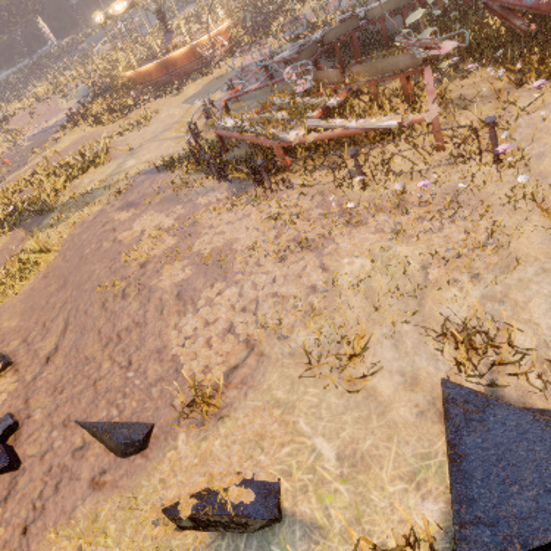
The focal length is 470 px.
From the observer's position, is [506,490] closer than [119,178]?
Yes

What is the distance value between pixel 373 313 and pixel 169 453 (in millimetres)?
3027

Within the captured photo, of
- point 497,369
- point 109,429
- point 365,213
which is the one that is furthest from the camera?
point 365,213

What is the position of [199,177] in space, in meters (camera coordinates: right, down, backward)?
(-2.02, -2.57, -11.87)

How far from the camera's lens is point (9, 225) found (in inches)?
575

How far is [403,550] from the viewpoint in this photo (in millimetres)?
3955

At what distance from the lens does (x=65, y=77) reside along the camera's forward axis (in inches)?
1733

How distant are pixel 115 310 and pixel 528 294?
6251 mm

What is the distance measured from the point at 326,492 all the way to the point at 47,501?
3.51 m

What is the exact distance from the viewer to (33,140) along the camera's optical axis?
112ft

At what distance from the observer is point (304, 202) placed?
8674 millimetres

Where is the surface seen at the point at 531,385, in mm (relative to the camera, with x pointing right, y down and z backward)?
(2335, 1005, -4861)

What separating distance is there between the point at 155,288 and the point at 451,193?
16.5 ft

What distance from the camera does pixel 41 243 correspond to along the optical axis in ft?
38.7

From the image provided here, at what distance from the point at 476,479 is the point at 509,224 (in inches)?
140

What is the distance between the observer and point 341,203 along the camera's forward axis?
324 inches

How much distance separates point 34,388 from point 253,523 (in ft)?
16.3

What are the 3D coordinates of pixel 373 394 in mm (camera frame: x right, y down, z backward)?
(1029, 1280, -5445)

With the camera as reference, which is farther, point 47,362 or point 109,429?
point 47,362

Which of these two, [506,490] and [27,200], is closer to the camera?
[506,490]

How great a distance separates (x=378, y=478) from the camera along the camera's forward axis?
4705 millimetres

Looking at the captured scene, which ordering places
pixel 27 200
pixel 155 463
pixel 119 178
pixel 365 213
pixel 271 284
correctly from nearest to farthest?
pixel 155 463 → pixel 271 284 → pixel 365 213 → pixel 119 178 → pixel 27 200

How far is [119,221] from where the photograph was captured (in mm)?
11448
